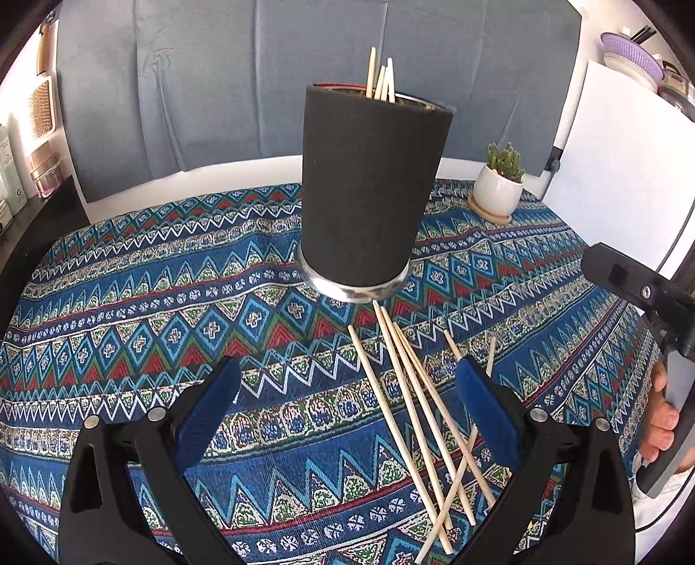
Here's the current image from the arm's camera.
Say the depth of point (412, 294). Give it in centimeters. Approximately 24.8 cm.
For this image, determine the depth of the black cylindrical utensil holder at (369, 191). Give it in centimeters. 16.7 cm, roughly.
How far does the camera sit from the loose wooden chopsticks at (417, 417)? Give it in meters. Approximately 0.164 m.
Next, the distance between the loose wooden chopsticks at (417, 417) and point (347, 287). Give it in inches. The distance is about 4.8 in.
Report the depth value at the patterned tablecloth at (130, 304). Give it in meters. I'd estimate 0.197 m.
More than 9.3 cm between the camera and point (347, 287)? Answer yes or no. yes
